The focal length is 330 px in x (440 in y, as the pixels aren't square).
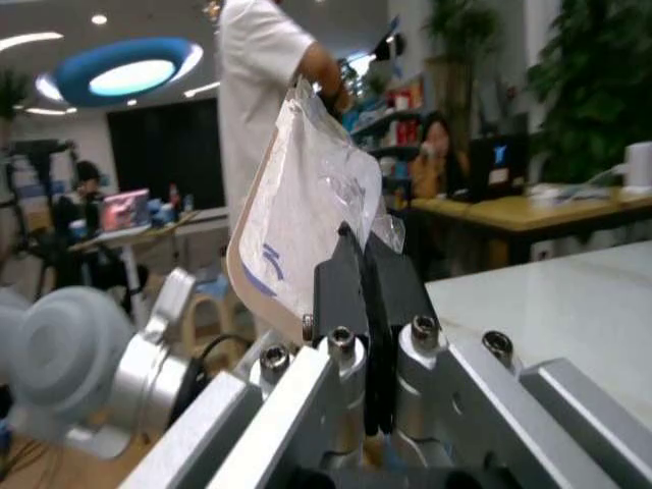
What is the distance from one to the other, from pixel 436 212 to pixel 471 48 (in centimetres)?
255.3

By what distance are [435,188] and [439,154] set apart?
177 mm

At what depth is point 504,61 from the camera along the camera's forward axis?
348.1 cm

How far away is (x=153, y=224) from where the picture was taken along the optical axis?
258.9 cm

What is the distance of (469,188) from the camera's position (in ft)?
5.82

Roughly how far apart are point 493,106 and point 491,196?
2236mm

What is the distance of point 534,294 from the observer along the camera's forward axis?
2.037ft

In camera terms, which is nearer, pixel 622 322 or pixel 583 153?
pixel 622 322

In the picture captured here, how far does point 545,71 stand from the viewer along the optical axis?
8.467 ft

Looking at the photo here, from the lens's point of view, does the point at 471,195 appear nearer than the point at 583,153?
Yes

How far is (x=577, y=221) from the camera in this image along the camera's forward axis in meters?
1.30

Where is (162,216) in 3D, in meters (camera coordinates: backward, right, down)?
(-2.610, -1.280, -0.187)

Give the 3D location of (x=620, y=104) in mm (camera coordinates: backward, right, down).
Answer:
(-2069, 1875, -679)

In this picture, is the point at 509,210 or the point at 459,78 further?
the point at 459,78

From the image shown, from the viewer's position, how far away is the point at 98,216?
2.39 m

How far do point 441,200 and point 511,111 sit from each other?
2.07 metres

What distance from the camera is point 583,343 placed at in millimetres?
460
